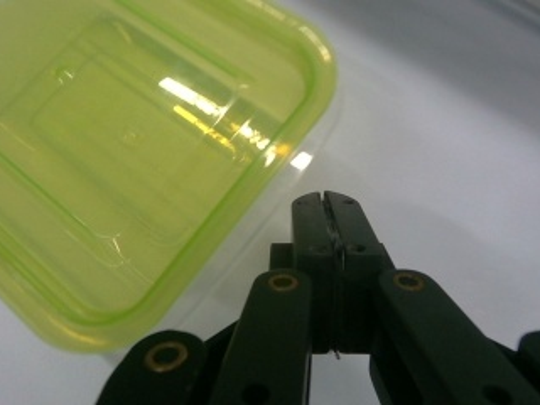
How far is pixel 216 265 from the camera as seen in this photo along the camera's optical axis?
0.148 meters

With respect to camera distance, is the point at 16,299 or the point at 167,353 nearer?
the point at 167,353

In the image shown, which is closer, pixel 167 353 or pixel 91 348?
pixel 167 353

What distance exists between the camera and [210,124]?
6.52 inches

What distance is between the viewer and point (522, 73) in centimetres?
15.4

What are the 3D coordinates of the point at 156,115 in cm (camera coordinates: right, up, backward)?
(-5.2, 4.0, -17.0)

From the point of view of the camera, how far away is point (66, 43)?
18.8 cm

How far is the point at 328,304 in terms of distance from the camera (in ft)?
0.252

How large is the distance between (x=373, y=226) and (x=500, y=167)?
58 millimetres

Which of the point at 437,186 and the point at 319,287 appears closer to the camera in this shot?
the point at 319,287

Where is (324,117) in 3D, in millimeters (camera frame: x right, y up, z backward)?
(24, 37, -160)

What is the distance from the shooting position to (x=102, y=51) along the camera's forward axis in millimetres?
184

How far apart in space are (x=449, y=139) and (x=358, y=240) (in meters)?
0.095

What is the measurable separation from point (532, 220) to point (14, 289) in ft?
0.688

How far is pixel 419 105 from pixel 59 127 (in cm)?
16.3

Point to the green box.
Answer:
(120, 144)

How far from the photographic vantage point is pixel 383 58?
16.5 centimetres

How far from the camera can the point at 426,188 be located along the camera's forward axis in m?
0.146
